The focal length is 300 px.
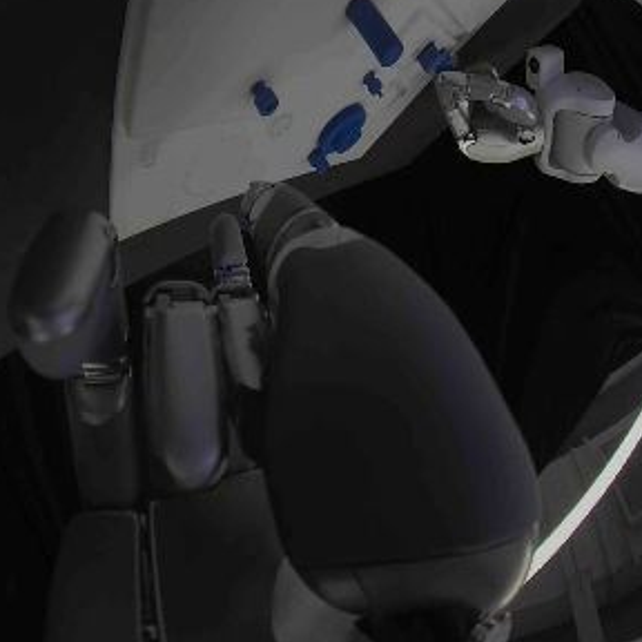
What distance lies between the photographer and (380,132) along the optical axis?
389 mm

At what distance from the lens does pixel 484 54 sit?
0.36 metres

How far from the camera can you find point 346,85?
0.22m

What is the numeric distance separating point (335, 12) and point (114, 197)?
153mm

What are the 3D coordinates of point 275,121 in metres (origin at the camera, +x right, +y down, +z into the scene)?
(-0.033, -0.120, 0.204)

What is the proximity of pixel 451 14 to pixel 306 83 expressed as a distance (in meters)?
0.17

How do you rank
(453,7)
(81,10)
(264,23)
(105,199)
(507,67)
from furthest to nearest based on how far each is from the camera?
(507,67) → (453,7) → (105,199) → (264,23) → (81,10)

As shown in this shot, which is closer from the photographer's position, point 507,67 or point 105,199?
point 105,199

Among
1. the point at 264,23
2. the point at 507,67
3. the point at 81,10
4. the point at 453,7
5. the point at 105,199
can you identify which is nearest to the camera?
the point at 81,10

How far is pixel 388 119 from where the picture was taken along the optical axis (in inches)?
14.22

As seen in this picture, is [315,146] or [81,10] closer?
[81,10]

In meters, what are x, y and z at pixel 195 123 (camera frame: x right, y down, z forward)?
(-0.064, -0.080, 0.131)

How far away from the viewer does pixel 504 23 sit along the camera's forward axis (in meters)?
0.29

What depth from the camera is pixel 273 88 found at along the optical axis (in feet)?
0.50

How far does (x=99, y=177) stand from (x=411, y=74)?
30.7cm

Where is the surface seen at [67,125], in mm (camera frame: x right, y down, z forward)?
(-115, -69, 93)

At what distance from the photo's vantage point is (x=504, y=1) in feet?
0.76

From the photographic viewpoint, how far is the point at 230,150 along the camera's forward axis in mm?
197

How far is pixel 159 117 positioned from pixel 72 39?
0.05 m

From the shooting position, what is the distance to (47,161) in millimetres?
97

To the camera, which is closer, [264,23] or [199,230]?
[264,23]

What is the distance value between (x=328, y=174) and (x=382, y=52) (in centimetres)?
29.7

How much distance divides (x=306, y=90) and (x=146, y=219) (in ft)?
0.46
